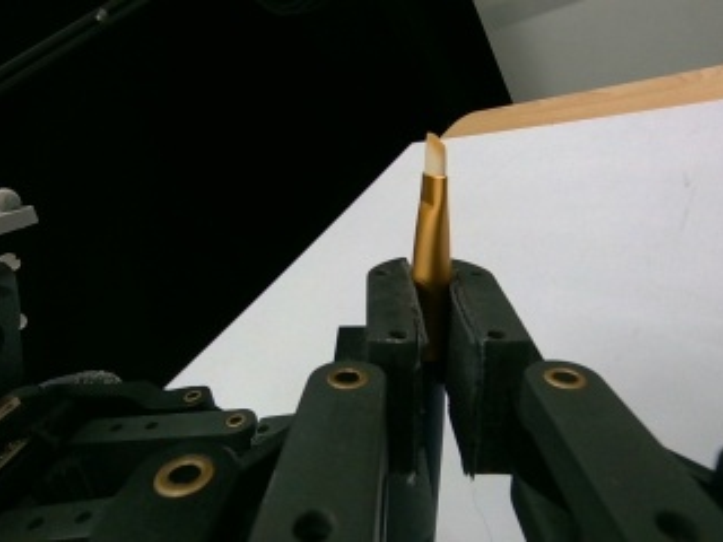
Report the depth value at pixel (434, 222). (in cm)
10.0 centimetres
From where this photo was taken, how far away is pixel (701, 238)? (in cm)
26.1 centimetres
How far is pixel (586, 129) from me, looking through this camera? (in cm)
41.5 centimetres
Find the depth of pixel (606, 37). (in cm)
134.9 centimetres
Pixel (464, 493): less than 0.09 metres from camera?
no
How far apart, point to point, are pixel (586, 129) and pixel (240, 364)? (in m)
0.364 metres
